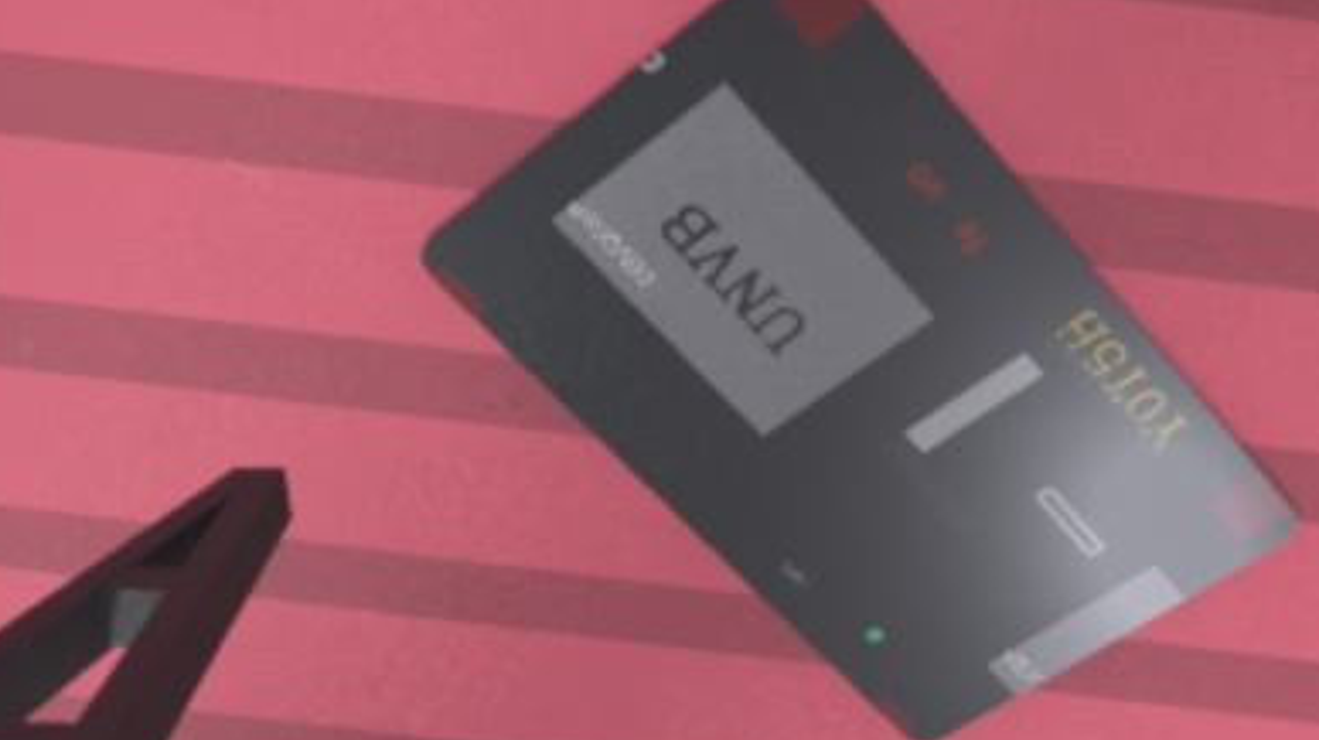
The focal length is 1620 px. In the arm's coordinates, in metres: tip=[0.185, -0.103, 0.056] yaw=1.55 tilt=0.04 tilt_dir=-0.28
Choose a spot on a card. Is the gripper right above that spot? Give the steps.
Card: pixel (857, 356)
Where the gripper would land: (860, 279)
Gap right in the image ≈ -0.001 m
Gap up in the image ≈ -0.009 m
Image right, in the arm's axes = (cos(yaw), sin(yaw)) = (cos(1.55), sin(1.55)) = (0.021, 1.000)
Image up, in the arm's axes = (-sin(yaw), cos(yaw)) = (-1.000, 0.021)
Move = gap right × image right + gap up × image up = -0.001 × (0.021, 1.000) + (-0.009) × (-1.000, 0.021) = (0.009, -0.001) m
Goal = tip + move = (0.185, -0.103) + (0.009, -0.001) = (0.194, -0.104) m
Length of the move = √(0.009² + (-0.001)²) = 0.009 m
Lined up (within 0.02 m)? 0.009 < 0.02, so yes
